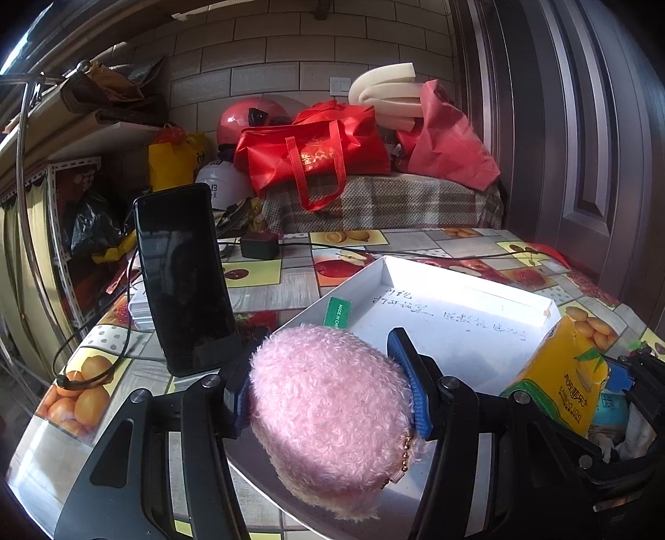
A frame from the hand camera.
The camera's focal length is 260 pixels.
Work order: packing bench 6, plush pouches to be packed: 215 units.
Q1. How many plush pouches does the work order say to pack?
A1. The work order says to pack 215 units.

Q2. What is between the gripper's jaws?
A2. A fluffy pink item with a small chain is between the jaws.

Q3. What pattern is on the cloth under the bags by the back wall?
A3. A checked, plaid-like pattern

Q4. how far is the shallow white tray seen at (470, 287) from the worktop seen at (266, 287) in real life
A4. Around 27 cm.

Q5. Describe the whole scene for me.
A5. A black gripper is working over a table with a colorful food-print cover, where a shallow white box and an upright black phone sit. Red bags and a helmet are piled against a tiled wall at the back. There is a cluttered shelf on the left and a dark paneled door on the right.

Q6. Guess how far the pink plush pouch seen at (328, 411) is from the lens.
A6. 7 cm or so.

